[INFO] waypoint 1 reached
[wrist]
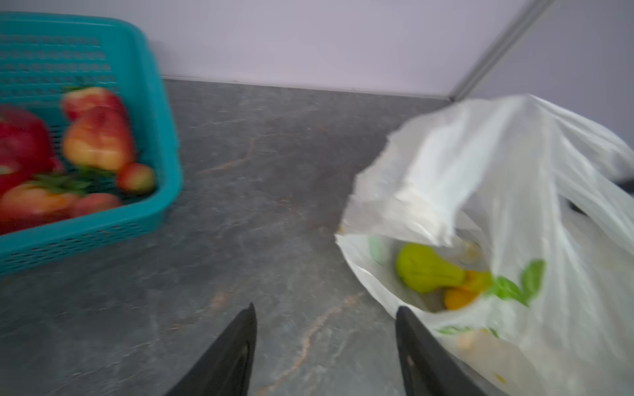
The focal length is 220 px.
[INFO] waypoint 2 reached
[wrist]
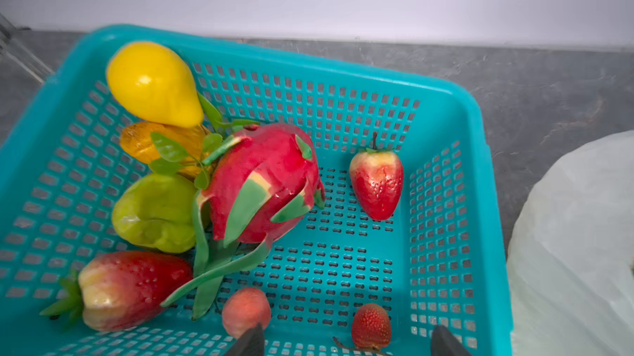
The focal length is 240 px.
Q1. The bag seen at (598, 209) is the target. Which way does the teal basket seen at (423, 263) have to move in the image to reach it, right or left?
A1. right

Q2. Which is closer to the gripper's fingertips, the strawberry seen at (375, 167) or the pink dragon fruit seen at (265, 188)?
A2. pink dragon fruit

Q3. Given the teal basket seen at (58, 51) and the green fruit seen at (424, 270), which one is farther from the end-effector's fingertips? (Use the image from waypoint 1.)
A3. teal basket

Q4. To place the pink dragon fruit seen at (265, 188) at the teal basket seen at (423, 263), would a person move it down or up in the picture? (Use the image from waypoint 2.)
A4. down

